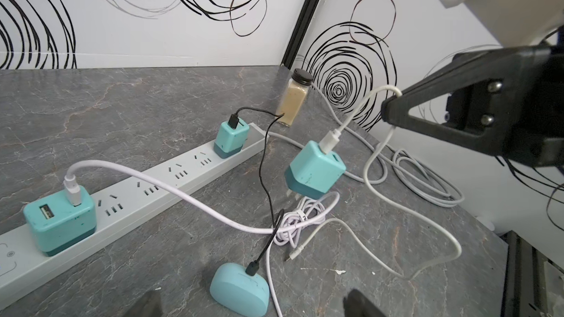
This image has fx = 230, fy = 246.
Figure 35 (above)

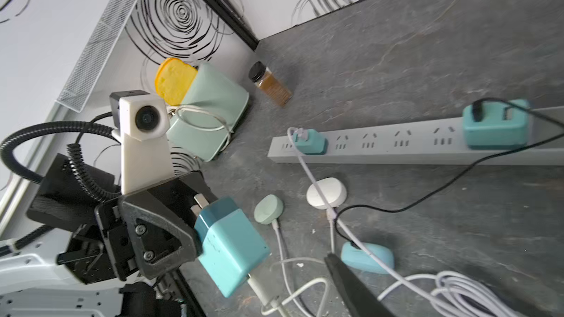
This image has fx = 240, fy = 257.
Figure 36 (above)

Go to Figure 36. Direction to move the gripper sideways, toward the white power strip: right.
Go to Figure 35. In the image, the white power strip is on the left.
